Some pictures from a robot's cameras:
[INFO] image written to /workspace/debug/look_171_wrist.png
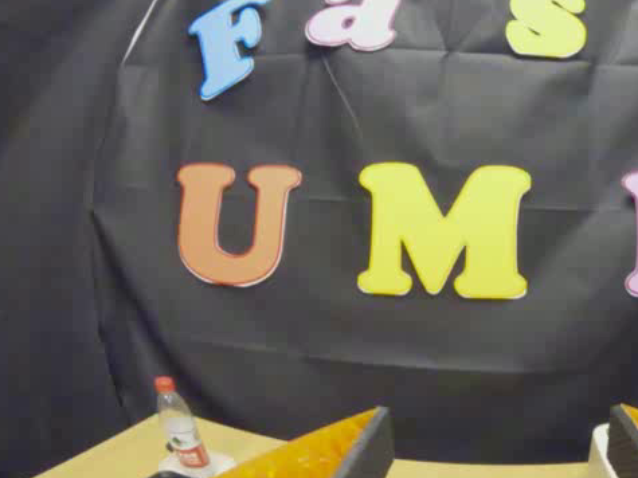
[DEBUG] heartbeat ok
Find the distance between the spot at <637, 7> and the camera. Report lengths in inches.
27 inches
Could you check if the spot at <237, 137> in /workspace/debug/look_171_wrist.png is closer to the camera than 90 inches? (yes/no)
Yes
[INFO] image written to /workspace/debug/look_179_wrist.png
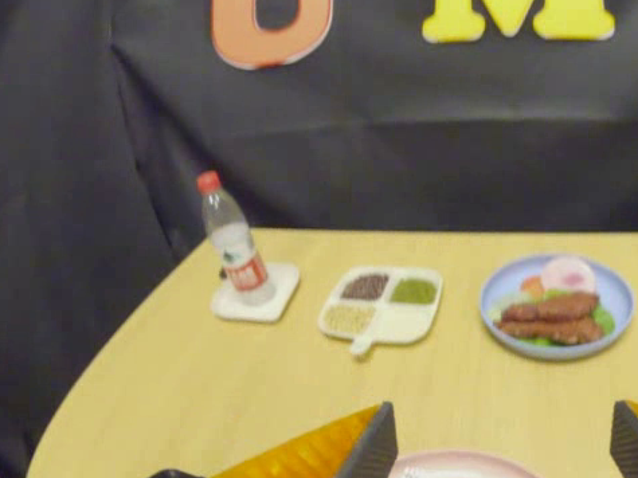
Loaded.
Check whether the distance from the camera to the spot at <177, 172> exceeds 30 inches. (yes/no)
Yes
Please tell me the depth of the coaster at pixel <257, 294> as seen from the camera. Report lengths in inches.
25 inches
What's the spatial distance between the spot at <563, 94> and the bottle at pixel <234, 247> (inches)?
24 inches
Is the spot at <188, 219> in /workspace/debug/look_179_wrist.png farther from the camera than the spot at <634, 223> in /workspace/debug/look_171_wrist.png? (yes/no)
Yes
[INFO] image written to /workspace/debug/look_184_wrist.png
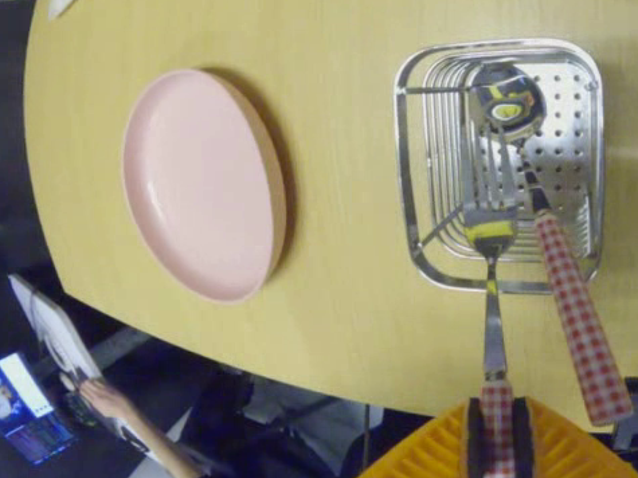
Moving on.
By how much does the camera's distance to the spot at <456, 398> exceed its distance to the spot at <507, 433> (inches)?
8 inches
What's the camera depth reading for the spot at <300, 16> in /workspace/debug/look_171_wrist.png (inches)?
38 inches
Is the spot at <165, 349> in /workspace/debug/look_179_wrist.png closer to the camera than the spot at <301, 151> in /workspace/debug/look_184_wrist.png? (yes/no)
No
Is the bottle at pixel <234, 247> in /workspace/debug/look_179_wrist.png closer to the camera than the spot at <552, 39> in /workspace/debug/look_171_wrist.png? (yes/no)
Yes
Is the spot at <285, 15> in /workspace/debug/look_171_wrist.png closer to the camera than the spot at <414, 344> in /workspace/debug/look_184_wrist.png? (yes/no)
No
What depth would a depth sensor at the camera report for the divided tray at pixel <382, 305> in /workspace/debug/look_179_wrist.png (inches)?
23 inches
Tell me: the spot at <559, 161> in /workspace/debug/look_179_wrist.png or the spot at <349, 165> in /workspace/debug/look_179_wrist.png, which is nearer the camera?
The spot at <559, 161> in /workspace/debug/look_179_wrist.png
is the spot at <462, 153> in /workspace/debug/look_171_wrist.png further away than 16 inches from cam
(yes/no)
Yes
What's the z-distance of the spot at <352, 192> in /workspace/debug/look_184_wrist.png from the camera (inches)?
12 inches
